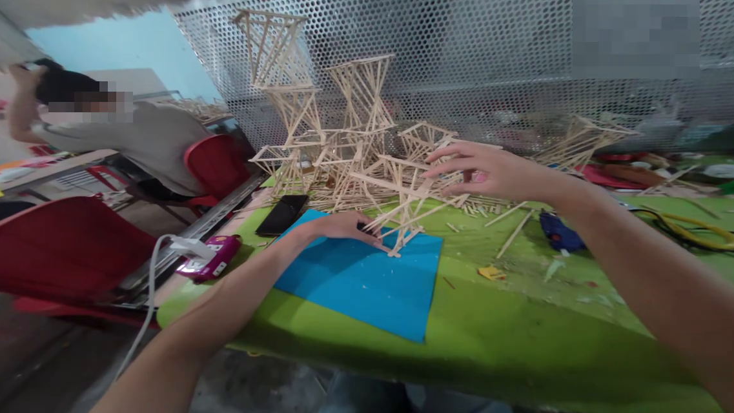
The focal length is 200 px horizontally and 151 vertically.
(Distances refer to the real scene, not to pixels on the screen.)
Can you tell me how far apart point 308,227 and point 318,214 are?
12.8cm

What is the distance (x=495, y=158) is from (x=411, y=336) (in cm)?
30.1

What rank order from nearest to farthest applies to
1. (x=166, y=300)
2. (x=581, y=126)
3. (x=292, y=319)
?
1. (x=292, y=319)
2. (x=166, y=300)
3. (x=581, y=126)

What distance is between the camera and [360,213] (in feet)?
1.231

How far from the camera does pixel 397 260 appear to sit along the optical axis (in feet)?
1.163

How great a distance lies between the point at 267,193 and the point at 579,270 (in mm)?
670

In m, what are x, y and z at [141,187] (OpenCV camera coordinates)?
(-1.568, -0.175, 1.328)

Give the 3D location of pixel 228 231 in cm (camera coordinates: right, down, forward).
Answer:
(-31.2, 7.5, 44.4)

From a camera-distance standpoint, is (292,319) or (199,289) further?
(199,289)

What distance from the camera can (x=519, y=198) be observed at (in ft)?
0.805

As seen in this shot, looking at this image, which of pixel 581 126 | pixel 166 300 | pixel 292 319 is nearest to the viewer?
pixel 292 319

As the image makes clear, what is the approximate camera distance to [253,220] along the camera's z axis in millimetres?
465

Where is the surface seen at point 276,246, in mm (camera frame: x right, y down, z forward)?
(-146, 84, 320)

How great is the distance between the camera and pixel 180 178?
1058 millimetres

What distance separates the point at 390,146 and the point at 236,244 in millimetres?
556

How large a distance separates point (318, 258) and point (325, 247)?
3.3 centimetres

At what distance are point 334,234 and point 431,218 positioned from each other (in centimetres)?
21.6

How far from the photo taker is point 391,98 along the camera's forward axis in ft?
1.843

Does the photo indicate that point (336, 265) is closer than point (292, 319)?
No

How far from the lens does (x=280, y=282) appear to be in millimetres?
324

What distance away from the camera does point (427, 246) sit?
1.234ft

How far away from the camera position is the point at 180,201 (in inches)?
50.08
